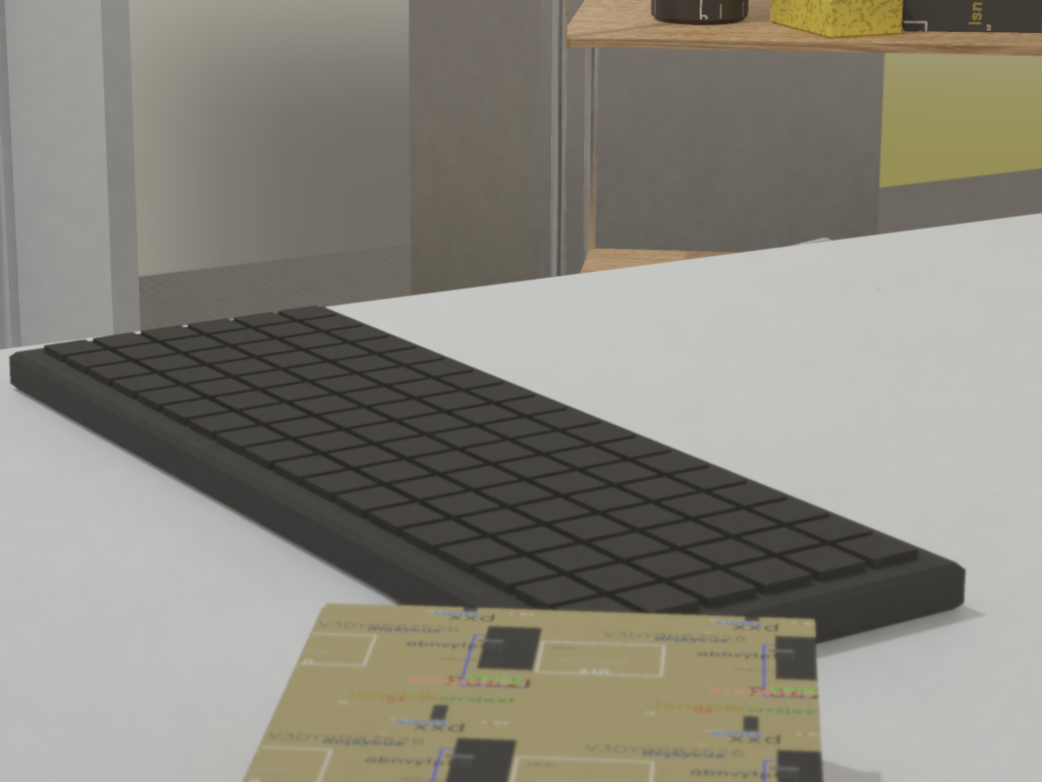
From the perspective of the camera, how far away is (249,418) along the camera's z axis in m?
0.867

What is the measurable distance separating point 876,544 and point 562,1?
1213 millimetres

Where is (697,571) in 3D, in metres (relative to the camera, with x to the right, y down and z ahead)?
(0.048, 0.049, 0.723)

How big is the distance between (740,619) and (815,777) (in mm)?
93

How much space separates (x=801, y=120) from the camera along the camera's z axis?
11.460 ft

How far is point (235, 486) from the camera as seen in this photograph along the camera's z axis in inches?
32.22

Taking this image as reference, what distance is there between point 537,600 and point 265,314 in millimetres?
325

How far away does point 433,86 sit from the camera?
351.5 centimetres

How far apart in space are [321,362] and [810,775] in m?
0.414

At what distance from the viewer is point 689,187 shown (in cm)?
342.7

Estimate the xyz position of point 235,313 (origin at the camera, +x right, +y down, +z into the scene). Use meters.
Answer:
(-0.513, -0.140, 4.802)

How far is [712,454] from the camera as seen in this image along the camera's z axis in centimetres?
88.5

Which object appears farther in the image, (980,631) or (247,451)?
(247,451)

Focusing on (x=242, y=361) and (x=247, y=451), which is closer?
(x=247, y=451)

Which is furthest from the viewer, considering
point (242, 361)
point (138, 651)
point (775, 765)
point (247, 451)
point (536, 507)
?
point (242, 361)

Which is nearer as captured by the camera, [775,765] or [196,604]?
[775,765]

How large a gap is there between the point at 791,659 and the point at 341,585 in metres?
0.186

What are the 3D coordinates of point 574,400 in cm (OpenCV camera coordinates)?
(1.9, 0.3, 94.8)

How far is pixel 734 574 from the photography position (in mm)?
723

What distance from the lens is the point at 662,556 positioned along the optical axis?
2.407ft

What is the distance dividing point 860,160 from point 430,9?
1.989ft

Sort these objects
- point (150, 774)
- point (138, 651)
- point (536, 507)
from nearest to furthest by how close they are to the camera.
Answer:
point (150, 774) → point (138, 651) → point (536, 507)

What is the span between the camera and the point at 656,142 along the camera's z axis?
133.28 inches
